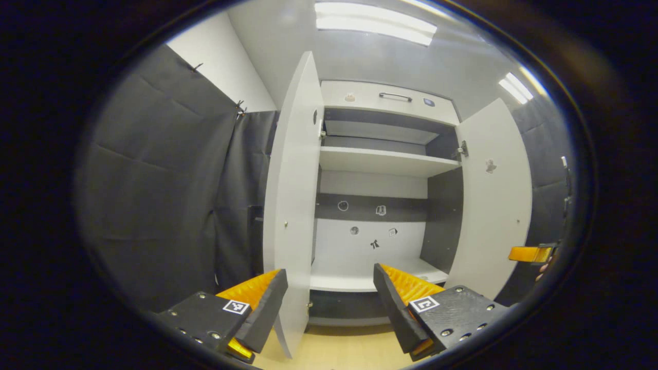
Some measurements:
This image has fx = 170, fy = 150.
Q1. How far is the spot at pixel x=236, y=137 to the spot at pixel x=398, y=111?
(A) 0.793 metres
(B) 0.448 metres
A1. A

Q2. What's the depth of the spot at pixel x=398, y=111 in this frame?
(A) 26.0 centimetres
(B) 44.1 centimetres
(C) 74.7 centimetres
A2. B

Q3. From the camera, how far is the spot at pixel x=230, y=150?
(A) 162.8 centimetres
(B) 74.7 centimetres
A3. B

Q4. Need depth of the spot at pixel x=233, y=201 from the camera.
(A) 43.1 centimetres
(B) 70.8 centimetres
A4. B

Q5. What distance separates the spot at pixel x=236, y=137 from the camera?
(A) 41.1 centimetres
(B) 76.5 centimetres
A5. B

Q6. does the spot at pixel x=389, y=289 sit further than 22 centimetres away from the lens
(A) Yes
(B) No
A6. B

